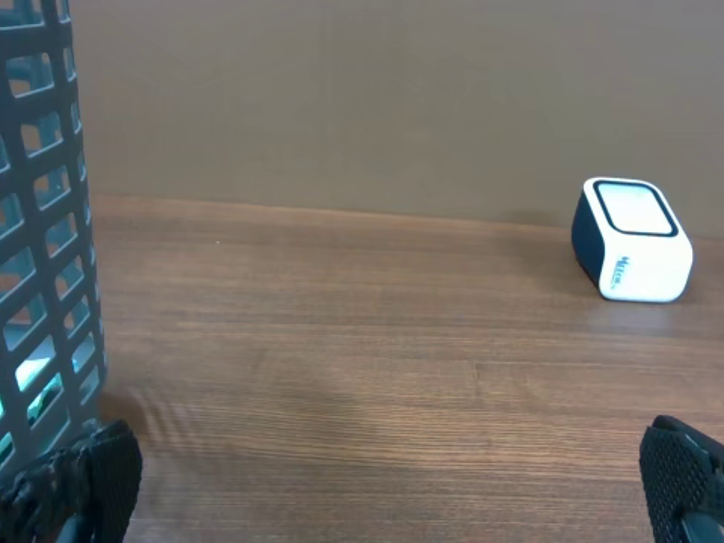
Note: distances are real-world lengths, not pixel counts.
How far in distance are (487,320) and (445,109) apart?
0.853 ft

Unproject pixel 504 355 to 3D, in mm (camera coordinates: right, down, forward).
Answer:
(116, 68, 390)

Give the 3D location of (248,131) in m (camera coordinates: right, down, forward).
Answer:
(-0.133, -0.164, 0.585)

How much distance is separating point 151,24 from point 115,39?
4.6cm

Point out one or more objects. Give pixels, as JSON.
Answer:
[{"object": "basket wall", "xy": [0, 227]}]

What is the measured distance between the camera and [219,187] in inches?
24.56

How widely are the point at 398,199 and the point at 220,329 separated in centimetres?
29.6

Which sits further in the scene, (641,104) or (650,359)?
(641,104)

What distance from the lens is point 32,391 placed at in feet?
0.721

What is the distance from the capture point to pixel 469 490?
0.928ft

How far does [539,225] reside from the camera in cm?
61.1

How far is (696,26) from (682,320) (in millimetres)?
312

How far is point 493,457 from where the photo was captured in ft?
0.995

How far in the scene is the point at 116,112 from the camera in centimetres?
58.5

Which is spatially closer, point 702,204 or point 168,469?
point 168,469

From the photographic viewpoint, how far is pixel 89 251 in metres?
0.254

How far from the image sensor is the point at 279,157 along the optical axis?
59.8 cm

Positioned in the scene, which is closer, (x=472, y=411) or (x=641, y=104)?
(x=472, y=411)
